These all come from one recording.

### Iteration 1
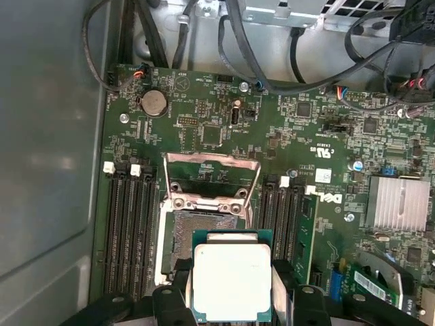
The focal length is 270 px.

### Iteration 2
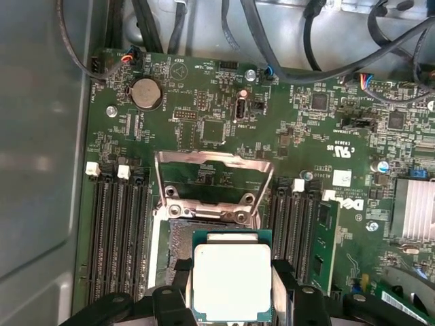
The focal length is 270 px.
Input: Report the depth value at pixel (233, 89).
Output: Around 19.4 cm
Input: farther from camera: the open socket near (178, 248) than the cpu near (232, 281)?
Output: Yes
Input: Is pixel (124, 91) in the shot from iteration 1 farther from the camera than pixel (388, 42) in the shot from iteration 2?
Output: Yes
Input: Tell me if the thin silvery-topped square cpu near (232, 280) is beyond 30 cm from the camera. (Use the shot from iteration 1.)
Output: No
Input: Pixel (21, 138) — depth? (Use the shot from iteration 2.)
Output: Around 13.1 cm
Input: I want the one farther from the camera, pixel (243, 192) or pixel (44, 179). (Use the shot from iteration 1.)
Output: Pixel (243, 192)
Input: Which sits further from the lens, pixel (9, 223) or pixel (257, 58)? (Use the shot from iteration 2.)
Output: Pixel (257, 58)
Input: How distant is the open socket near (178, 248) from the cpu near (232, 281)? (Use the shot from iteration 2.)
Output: Around 6.0 cm
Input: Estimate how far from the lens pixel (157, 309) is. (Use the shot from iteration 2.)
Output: Around 9.2 cm
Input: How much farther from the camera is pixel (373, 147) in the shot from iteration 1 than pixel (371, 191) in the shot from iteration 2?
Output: 3.3 cm
